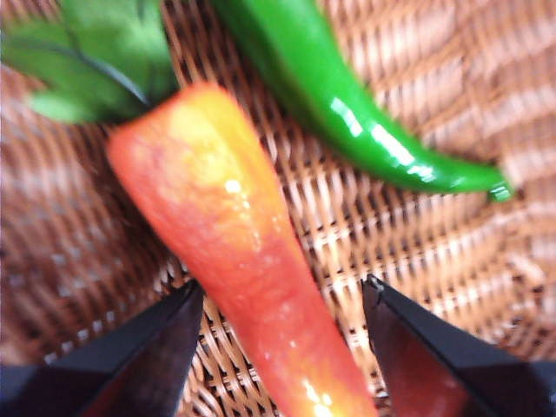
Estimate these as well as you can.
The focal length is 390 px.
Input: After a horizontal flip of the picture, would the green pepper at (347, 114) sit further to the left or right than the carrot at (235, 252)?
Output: left
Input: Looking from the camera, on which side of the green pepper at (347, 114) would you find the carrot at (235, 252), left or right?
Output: left
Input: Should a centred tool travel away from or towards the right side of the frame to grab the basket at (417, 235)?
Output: towards
